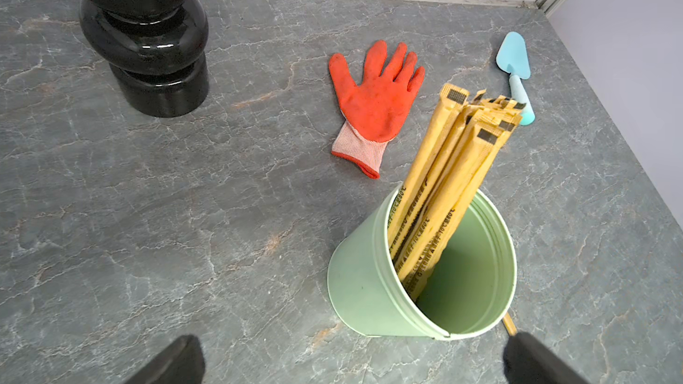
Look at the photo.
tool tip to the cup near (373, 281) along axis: 9.9 centimeters
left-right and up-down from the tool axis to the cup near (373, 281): 1.8 centimeters to the right and 7.1 centimeters down
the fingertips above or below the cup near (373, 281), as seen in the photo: below
